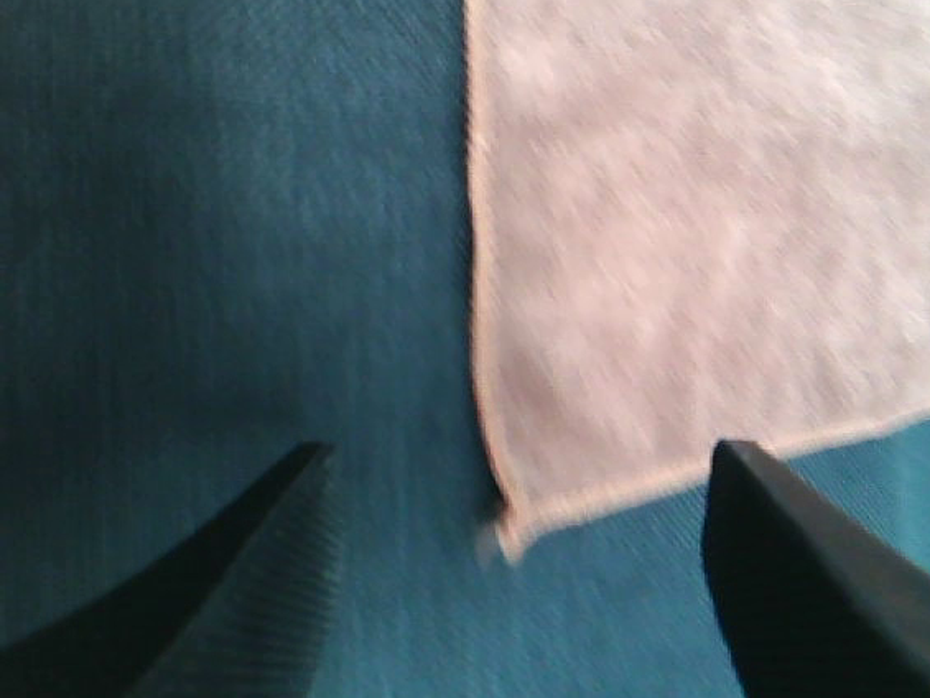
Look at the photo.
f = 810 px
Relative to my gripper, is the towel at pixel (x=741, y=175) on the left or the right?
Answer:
Right
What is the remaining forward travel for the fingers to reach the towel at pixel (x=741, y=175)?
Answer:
0.106 meters
